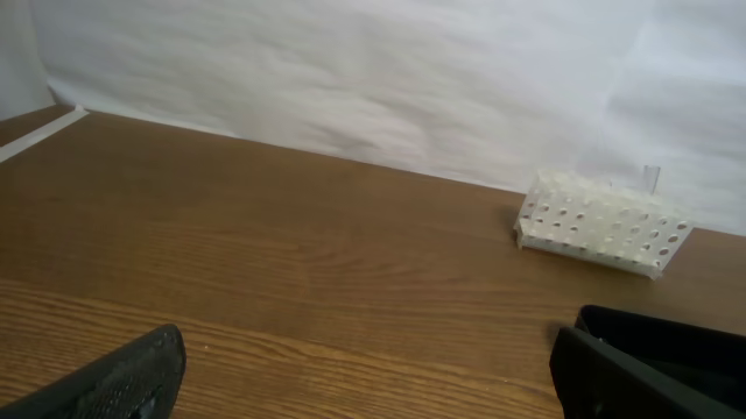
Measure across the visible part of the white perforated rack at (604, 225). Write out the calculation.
Physical span ~ 9.3 cm
Opposite edges: (595, 261), (612, 188)
Apparent span = sqrt((612 - 595)**2 + (261 - 188)**2) = 75 px
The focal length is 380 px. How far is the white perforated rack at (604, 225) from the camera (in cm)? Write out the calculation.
Distance from the camera = focal length * physical span / apparent span = 380 * 9.3 / 75 = 47.1 cm
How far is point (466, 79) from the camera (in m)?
0.56
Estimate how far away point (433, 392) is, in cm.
28.7
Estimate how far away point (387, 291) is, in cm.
37.7
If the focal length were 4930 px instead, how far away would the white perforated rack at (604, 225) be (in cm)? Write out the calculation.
Distance from the camera = focal length * physical span / apparent span = 4930 * 9.3 / 75 = 611.3 cm
